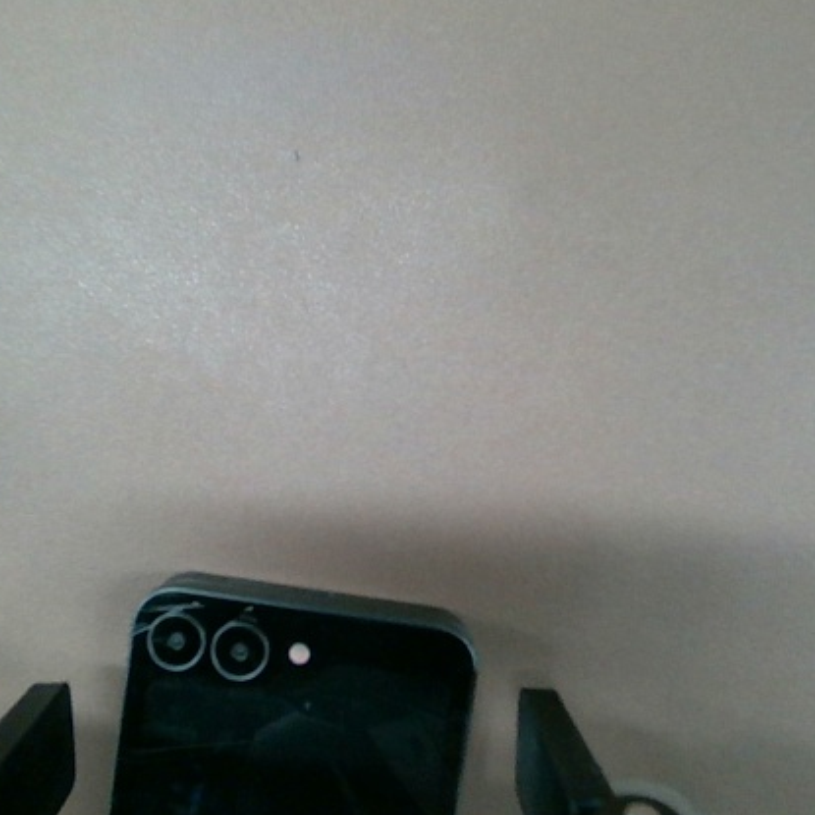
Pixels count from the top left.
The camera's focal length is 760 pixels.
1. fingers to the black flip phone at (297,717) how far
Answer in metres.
0.011 m
